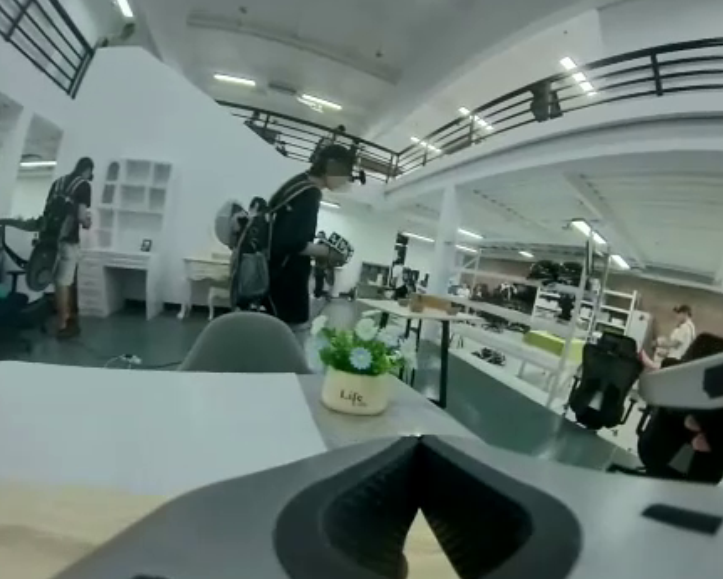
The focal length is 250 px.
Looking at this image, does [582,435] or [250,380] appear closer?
[250,380]

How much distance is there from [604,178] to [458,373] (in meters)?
3.01

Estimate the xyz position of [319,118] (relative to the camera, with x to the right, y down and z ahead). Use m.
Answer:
(-1.497, -5.390, 7.397)

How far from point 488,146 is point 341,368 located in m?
3.25

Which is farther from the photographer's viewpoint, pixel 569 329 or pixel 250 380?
pixel 569 329

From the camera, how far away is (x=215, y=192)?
3245mm

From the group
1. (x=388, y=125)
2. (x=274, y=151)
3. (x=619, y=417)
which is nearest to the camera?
(x=619, y=417)

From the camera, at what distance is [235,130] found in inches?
126.23

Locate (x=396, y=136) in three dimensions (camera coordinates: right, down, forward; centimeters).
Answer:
(88.1, -451.9, 688.1)

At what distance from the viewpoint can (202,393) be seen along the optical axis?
43.0 cm

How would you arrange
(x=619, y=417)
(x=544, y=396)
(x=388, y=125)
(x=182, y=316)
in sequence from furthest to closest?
(x=388, y=125) > (x=182, y=316) > (x=544, y=396) > (x=619, y=417)

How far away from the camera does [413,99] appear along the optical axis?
5.01 metres

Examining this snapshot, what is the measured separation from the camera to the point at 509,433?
4.769ft

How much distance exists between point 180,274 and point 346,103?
676.1 cm

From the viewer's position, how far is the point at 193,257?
324.8cm

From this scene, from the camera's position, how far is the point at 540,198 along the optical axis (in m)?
3.29

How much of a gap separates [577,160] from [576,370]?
6.852ft

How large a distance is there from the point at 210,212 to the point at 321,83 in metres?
5.54

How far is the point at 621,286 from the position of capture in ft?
12.55

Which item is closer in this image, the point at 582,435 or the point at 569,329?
the point at 582,435

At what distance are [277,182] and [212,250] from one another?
1.30 m

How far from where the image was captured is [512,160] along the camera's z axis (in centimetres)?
238.1

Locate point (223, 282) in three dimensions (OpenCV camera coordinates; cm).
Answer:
(-180.3, -10.3, 324.6)
